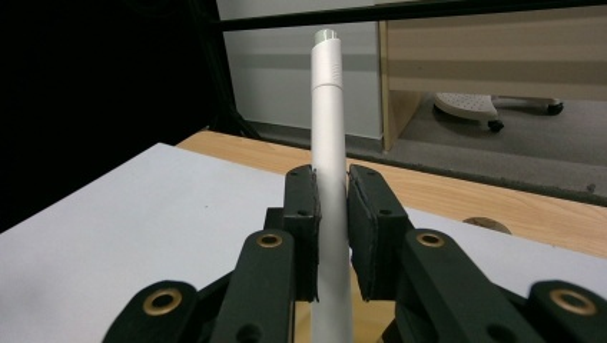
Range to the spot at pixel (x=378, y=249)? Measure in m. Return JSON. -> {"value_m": 0.08}
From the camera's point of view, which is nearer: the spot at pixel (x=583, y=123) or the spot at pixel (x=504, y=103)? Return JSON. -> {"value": "spot at pixel (x=583, y=123)"}
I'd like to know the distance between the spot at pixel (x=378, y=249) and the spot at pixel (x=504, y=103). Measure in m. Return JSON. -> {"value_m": 2.11}
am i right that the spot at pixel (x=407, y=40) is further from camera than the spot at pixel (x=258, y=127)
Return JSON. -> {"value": false}
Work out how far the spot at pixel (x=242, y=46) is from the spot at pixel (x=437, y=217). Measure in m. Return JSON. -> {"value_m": 1.62}
